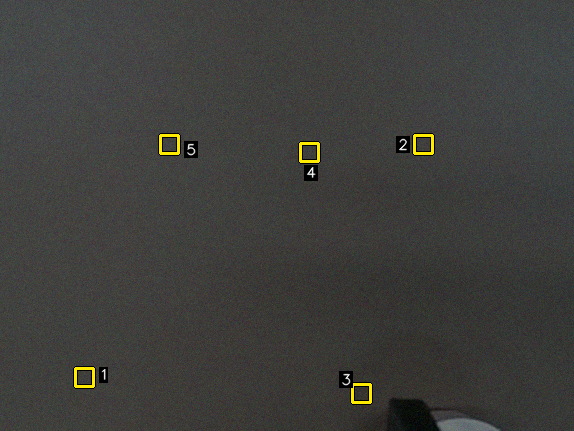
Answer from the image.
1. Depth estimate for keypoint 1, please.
The range from the camera to keypoint 1 is 61.8 cm.
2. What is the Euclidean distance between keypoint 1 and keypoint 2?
Taking depth into account, keypoint 1 and keypoint 2 are 35.4 cm apart.
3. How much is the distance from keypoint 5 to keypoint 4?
Keypoint 5 and keypoint 4 sit about 11.9 cm from each other.
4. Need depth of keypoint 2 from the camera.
Relative to the camera, keypoint 2 sits at a depth of 62.3 cm.
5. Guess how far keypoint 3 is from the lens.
Along the camera's viewing axis, keypoint 3 is 65.1 cm out.
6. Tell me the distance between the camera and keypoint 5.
From the lens, keypoint 5 is about 59.6 cm away.
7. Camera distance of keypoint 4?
The scene depth at keypoint 4 is 61.2 cm.
